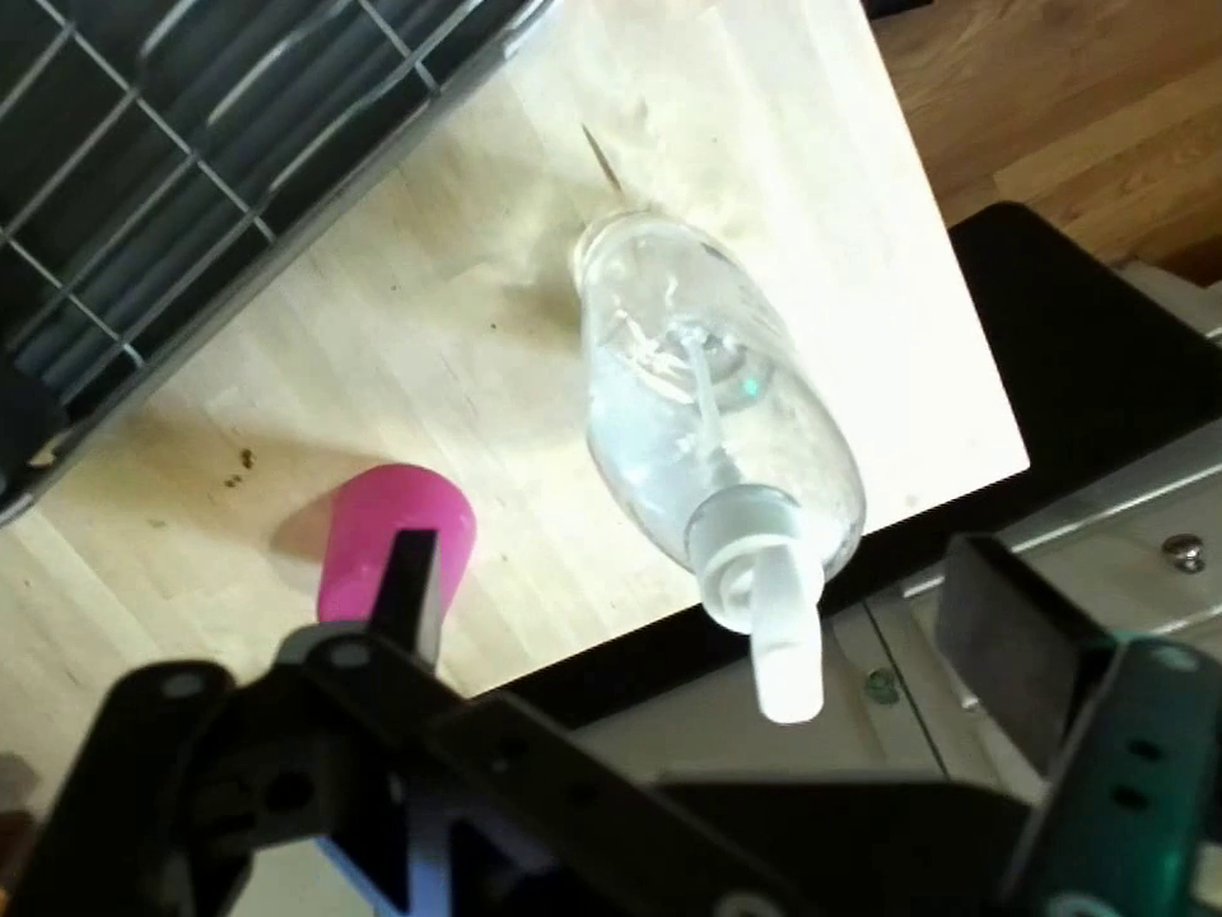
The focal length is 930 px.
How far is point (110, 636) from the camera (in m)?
0.54
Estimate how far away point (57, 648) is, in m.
0.54
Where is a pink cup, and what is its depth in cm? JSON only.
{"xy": [397, 498], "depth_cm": 45.8}
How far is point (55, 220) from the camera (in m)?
0.39
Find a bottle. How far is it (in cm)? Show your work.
Position in the image: (714, 437)
Edge pixels: (626, 512), (824, 407)
Span in pixels = √((824 − 626)² + (512 − 407)²) = 224 px
Real span ≈ 7.0 cm
Depth = focal length × real span / span in pixels = 930 × 7.0 / 224 = 29.1 cm
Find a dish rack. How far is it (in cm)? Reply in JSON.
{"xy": [75, 161], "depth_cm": 37.4}
